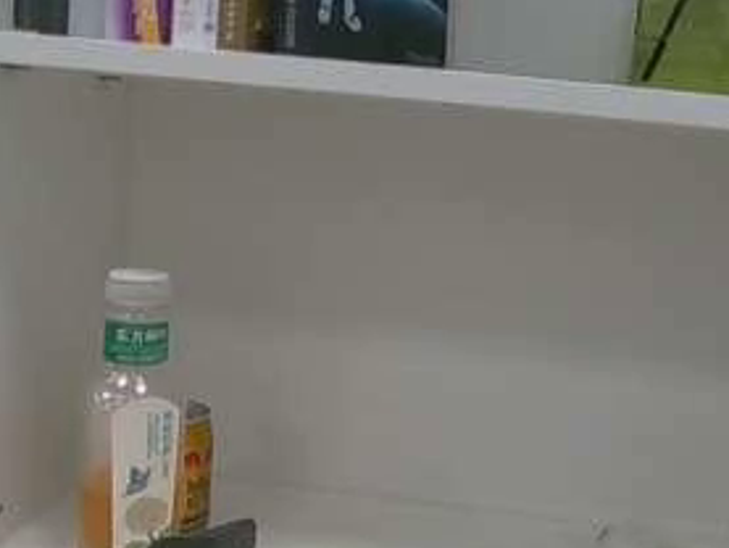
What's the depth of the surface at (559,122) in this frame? 26.9 in
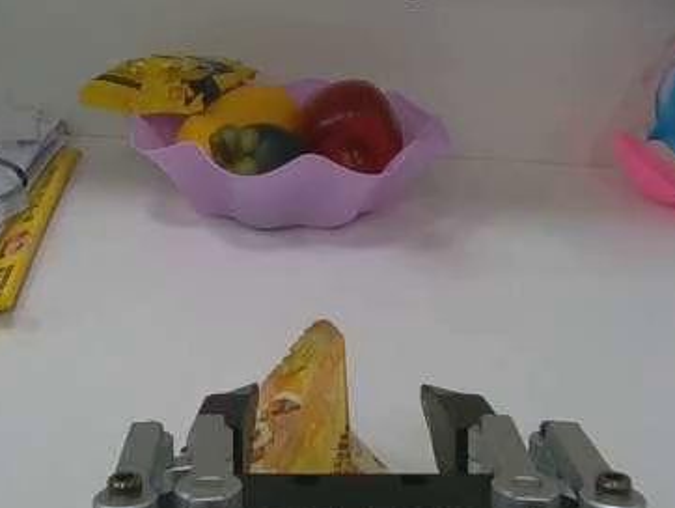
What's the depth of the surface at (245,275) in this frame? 15.4 in
